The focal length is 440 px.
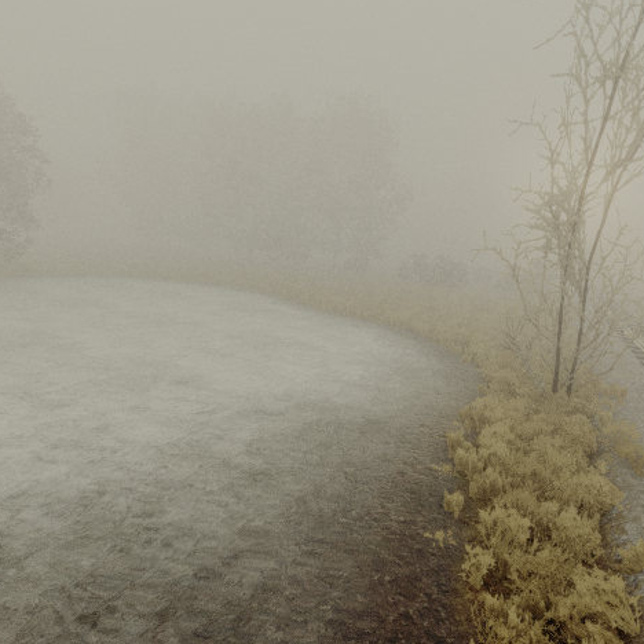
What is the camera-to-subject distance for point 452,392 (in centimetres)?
1163

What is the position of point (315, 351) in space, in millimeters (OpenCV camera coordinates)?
(-157, 994, 15354)

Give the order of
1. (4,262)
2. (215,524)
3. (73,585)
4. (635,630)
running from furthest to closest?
(4,262) > (215,524) > (73,585) > (635,630)

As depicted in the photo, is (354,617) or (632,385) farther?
(632,385)

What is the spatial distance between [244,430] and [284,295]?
19.0 meters

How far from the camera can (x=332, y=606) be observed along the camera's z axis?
480 cm

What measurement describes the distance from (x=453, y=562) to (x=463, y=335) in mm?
11847

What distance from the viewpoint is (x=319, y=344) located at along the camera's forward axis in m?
16.3

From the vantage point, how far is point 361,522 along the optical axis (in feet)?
20.3

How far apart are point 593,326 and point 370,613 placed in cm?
831

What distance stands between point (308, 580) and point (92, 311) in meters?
17.8

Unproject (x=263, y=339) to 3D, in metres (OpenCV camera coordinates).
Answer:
(-2.10, 0.61, 16.73)

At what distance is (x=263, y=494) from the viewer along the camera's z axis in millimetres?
6811

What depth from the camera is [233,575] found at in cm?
523

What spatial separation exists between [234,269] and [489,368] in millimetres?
28958

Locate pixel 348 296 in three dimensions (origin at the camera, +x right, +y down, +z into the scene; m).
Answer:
(1.67, -1.55, 26.01)

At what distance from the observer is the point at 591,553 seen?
5.47 m

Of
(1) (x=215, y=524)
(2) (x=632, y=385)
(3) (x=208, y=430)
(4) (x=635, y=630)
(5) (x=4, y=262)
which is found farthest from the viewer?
(5) (x=4, y=262)

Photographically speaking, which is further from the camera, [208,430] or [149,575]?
[208,430]

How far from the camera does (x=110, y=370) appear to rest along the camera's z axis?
482 inches

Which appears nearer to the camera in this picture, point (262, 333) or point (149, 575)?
point (149, 575)

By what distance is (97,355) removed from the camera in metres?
13.5
